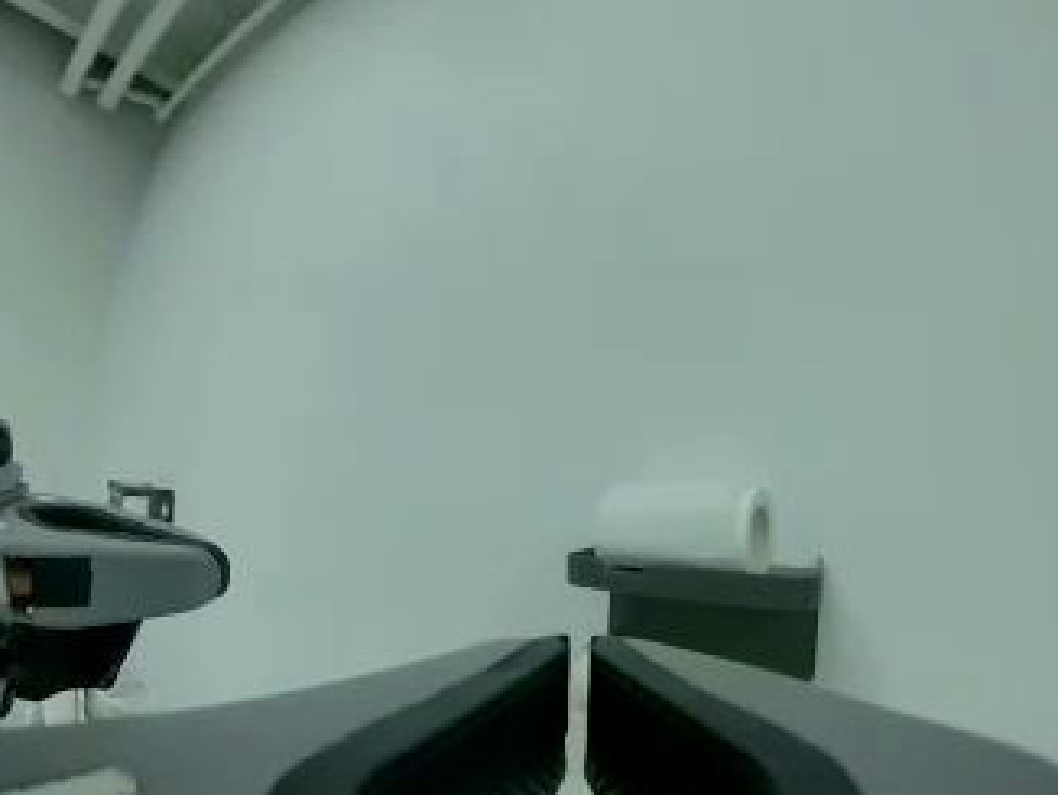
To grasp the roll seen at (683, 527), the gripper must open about 0.048 m.
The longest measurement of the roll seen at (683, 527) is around 0.111 m.
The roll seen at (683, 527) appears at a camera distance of 0.280 m.
